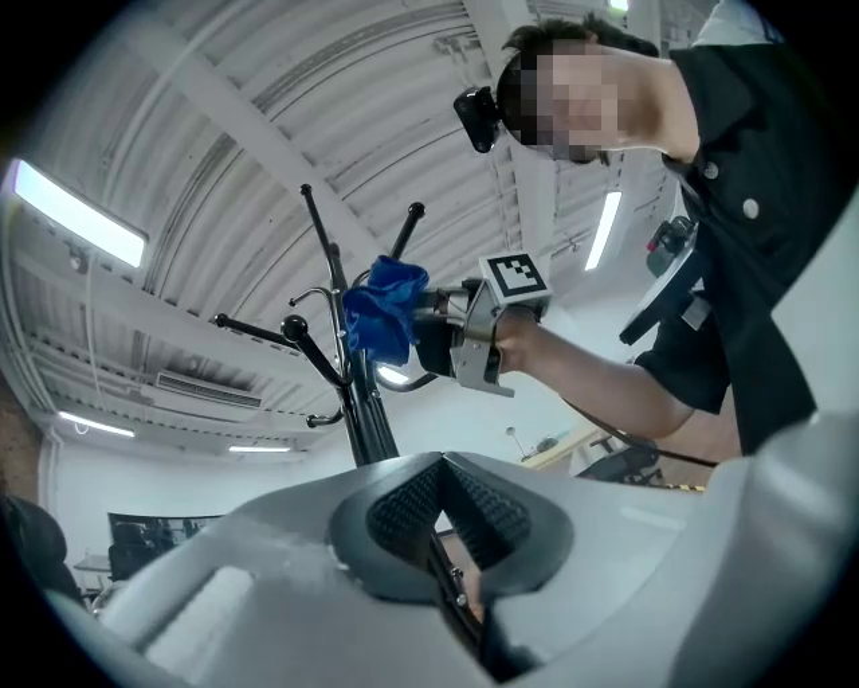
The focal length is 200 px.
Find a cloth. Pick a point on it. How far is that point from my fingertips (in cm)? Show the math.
Where the fingertips would meet: at (451, 445), depth ~ 11.0 cm
Cloth: at (383, 308), depth ~ 20.3 cm
Forward = object depth - fingertip depth = 20.3 - 11.0 = 9.3 cm
Right of the fingertips ~ -6.5 cm
Down from the fingertips ~ -9.8 cm
Total distance = sqrt(forward**2 + right**2 + down**2) = sqrt(9.3**2 + (-6.5)**2 + (-9.8)**2) = 15.0 cm
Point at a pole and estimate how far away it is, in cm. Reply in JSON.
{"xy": [369, 417], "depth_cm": 21.0}
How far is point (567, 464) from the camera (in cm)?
242.3
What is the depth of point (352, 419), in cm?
21.0
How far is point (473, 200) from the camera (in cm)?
166.8
